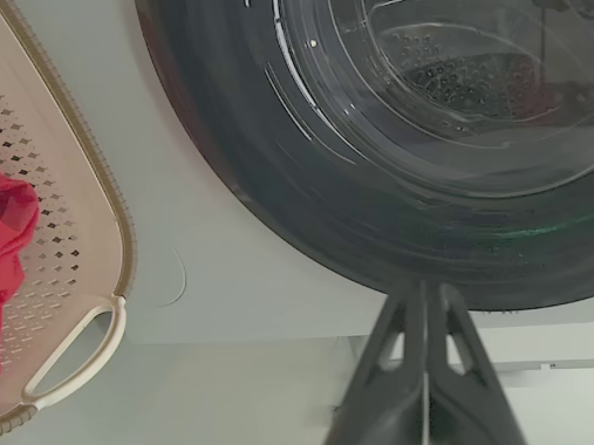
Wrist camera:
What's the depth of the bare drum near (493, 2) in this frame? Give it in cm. 40.3 centimetres
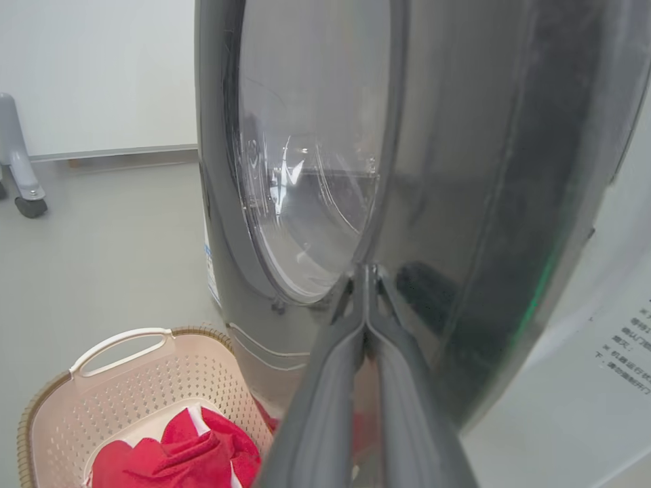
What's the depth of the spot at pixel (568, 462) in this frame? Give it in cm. 16.0 centimetres
